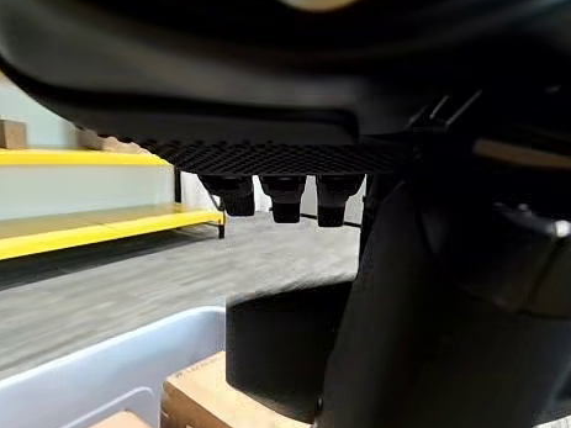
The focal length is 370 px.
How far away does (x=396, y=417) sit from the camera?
68mm

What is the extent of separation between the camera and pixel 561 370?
6.1 cm

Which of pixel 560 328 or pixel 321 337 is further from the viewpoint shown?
pixel 321 337

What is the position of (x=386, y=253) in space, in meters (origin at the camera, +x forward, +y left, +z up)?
(0.070, -0.019, -0.008)

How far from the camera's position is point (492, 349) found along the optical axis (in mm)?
58

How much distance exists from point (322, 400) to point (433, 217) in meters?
0.06

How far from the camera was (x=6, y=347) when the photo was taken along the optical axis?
113.7 centimetres

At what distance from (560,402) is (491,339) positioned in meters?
0.07

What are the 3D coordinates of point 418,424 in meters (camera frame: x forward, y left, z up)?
(0.066, -0.025, -0.040)

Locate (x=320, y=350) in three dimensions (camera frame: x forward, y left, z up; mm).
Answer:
(123, -12, -47)

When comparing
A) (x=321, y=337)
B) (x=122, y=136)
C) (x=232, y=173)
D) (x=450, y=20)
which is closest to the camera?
(x=450, y=20)

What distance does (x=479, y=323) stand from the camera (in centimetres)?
5.8

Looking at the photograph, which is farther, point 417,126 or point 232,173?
point 232,173

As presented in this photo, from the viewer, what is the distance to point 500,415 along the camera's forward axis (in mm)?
63

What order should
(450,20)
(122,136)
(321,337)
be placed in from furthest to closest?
(321,337) → (122,136) → (450,20)

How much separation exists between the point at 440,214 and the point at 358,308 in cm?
2.7

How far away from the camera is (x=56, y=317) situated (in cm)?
132.6

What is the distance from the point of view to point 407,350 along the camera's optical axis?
0.07 metres

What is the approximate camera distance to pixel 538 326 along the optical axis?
0.06 meters

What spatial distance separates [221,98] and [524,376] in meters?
0.07

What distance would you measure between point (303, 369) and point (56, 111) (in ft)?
0.34

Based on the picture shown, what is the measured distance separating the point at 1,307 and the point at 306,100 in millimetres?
1669
